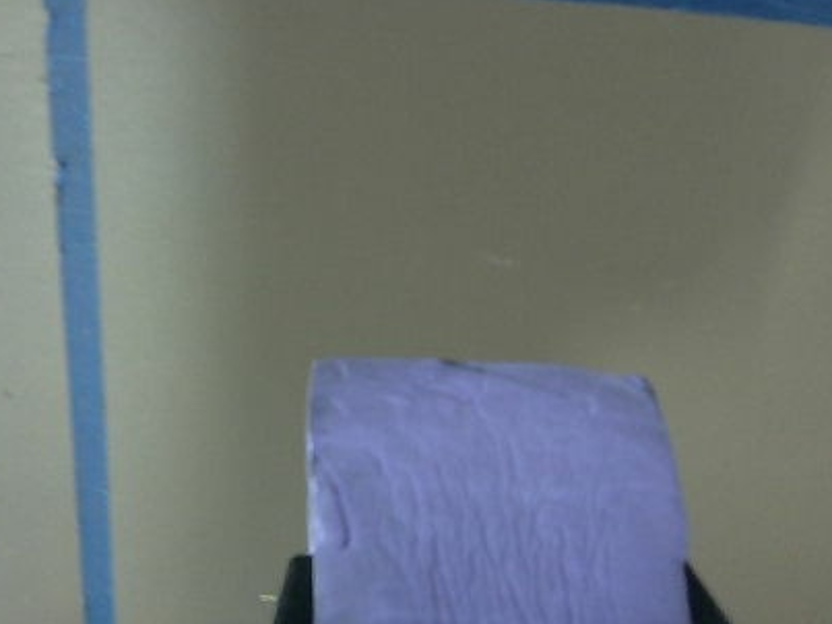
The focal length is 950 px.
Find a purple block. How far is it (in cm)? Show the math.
Position in the image: (498, 509)
Edges: (314, 557), (684, 557)
Size in the image = 684 - 314 = 370 px
True size ≈ 5.6 cm
Distance = focal length · true size / size in the image = 950 · 5.6 / 370 = 14.4 cm
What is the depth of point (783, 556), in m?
0.294
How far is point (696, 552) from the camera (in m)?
0.293
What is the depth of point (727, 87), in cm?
23.0
